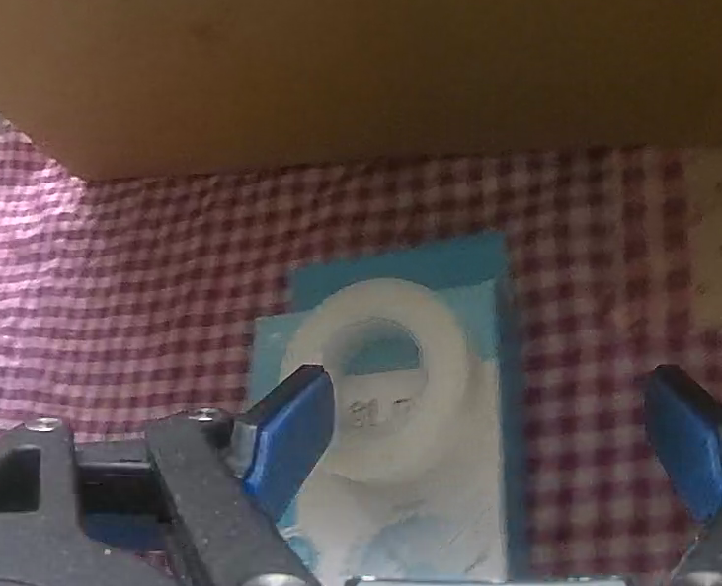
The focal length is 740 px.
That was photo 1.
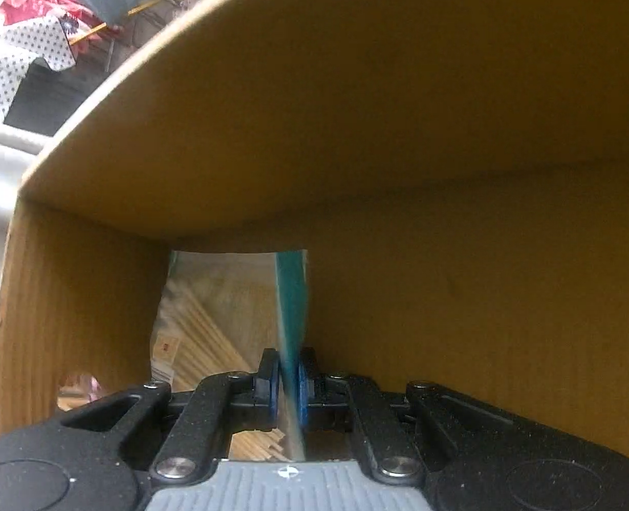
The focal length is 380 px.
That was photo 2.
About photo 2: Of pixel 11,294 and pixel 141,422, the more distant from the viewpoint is pixel 11,294.
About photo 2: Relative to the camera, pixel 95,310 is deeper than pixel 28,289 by 0.030 m.
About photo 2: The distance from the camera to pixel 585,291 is 0.105 m.
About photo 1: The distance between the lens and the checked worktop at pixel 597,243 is 0.184 m.
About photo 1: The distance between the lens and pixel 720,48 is 0.146 m.
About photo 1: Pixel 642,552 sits 0.148 m from the camera.
